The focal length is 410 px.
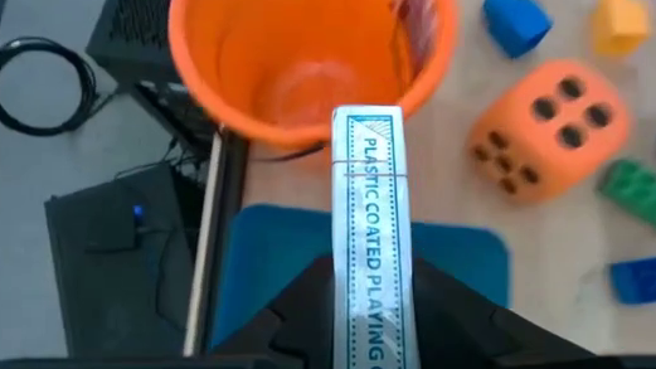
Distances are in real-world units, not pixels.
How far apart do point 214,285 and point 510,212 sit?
24.6cm

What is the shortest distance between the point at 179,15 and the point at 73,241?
0.61m

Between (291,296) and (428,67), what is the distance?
181 millimetres

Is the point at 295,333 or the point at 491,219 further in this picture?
the point at 491,219

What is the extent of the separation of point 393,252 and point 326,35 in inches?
11.20

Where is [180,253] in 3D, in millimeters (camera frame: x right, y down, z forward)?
(-251, 118, 689)

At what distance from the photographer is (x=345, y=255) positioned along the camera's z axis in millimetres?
94

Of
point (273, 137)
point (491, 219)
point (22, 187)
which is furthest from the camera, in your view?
point (22, 187)

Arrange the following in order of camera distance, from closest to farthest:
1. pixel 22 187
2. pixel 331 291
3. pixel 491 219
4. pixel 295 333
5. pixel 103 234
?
pixel 295 333, pixel 331 291, pixel 491 219, pixel 103 234, pixel 22 187

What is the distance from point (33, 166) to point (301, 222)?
1.30 meters

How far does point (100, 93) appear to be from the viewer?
4.297 ft

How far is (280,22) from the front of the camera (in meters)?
0.32

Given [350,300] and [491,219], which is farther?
[491,219]

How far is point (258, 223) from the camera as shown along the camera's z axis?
286 millimetres

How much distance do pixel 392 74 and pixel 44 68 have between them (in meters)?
1.43

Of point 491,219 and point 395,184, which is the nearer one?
point 395,184

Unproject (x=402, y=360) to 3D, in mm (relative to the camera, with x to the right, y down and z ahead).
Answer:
(15, 37, 83)

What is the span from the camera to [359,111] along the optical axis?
109 mm

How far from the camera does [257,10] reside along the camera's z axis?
306 millimetres

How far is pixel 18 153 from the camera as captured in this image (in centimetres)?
126.0

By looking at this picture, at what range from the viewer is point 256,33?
31.7cm

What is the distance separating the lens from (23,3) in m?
1.41

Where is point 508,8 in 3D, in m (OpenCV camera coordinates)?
(0.155, -0.152, 0.354)
